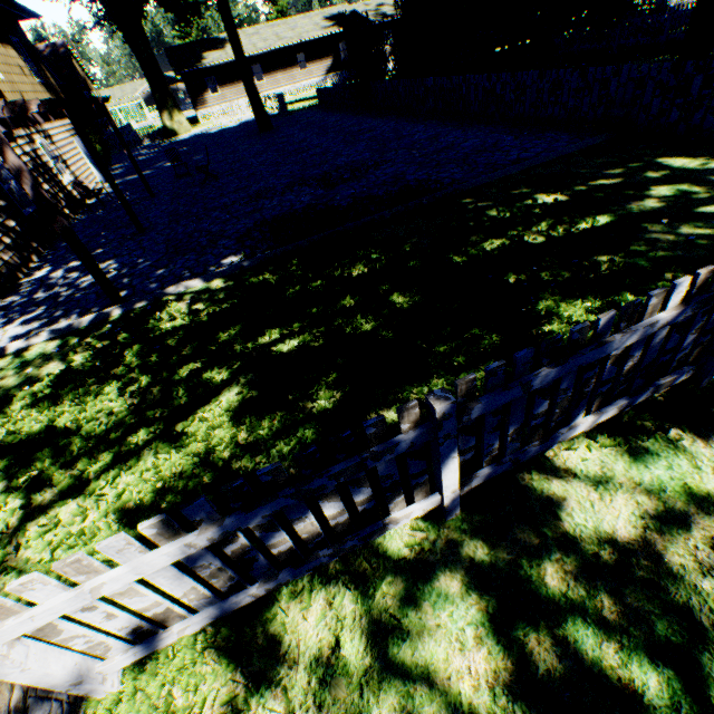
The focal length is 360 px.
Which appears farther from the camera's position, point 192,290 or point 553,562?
point 192,290

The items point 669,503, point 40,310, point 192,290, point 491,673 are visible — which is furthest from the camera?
point 40,310

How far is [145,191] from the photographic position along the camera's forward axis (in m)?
15.3

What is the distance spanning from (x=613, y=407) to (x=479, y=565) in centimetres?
158

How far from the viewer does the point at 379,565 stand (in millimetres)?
2549

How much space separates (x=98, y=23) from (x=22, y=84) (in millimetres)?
15725

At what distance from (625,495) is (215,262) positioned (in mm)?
7580

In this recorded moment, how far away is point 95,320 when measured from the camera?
21.5 ft

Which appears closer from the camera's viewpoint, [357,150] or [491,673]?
[491,673]

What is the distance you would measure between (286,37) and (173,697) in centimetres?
5075

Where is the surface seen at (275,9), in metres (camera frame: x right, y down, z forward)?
(-11.52, -48.82, 50.16)

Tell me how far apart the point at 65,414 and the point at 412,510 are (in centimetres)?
469

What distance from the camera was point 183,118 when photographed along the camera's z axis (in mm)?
32438

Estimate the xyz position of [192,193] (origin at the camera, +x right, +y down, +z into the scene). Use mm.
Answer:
(-6028, -5987, 13078)

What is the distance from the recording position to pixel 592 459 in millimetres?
2811

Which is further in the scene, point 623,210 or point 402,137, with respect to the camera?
point 402,137

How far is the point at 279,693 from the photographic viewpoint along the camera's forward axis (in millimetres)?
2137

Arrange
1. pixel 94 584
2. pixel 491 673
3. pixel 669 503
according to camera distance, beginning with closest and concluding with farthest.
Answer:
pixel 94 584 → pixel 491 673 → pixel 669 503

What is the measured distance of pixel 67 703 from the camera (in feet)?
7.09

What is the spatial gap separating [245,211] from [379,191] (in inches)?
150

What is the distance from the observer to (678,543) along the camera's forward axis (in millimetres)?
2289

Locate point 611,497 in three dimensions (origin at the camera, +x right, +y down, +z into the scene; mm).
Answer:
(1840, 1010, 2576)

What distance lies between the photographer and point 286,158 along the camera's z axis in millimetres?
14406
